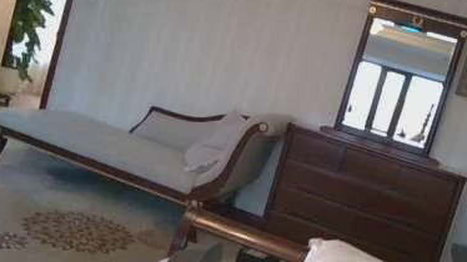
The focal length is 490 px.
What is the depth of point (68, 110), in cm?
395.0
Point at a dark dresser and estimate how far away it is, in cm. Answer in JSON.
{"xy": [383, 200], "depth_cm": 304.1}
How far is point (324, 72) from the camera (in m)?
3.561
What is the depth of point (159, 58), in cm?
379.4
